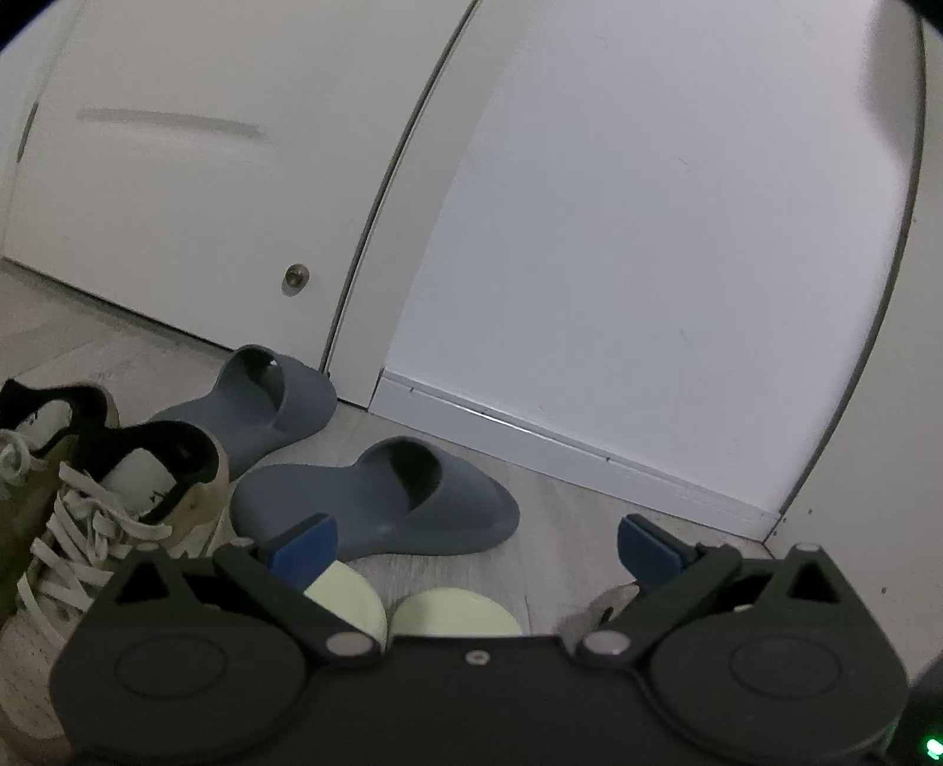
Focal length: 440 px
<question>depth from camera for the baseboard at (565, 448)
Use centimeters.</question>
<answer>57.6 centimeters</answer>
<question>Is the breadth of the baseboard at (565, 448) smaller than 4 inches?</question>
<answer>yes</answer>
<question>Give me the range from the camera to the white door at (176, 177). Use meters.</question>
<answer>0.421 meters</answer>
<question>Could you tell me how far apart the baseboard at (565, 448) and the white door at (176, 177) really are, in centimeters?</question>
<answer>64.6 centimeters</answer>
